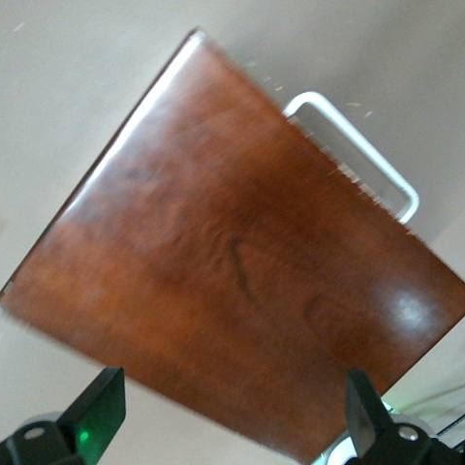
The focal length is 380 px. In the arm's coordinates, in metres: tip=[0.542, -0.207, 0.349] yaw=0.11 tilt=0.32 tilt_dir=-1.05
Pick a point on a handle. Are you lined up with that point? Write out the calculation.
Handle: at (313, 99)
Going straight down, the gripper lands at: (221, 248)
Gap right in the picture ≈ 0.129 m
Gap up in the picture ≈ 0.103 m
Picture right, in the arm's axes = (cos(yaw), sin(yaw)) = (cos(0.11), sin(0.11)) = (0.994, 0.110)
Picture up, in the arm's axes = (-sin(yaw), cos(yaw)) = (-0.110, 0.994)
Move = gap right · picture right + gap up · picture up = 0.129 · (0.994, 0.110) + 0.103 · (-0.110, 0.994) = (0.117, 0.117) m
Goal = tip + move = (0.542, -0.207) + (0.117, 0.117) = (0.659, -0.090) m
Length of the move = √(0.117² + 0.117²) = 0.165 m
Lined up (within 0.02 m)? 0.165 ≥ 0.02, so no
